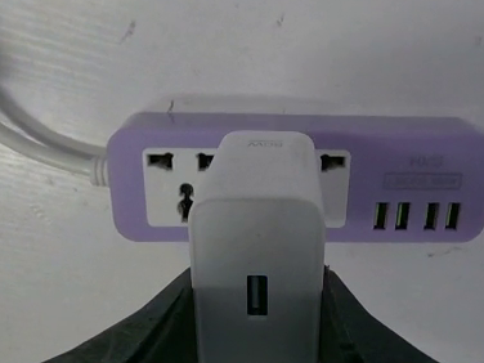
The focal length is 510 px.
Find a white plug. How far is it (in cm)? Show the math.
Location: (254, 283)
Endpoints: (191, 257), (323, 257)
Apparent span = 323 − 191 = 132 px
True span ≈ 3.1 cm
Depth = focal length × true span / apparent span = 510 × 3.1 / 132 = 12.0 cm
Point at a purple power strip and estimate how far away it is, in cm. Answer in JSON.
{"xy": [422, 186], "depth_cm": 20.9}
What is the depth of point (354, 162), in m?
0.203
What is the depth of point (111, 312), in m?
0.262
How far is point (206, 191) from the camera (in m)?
0.116
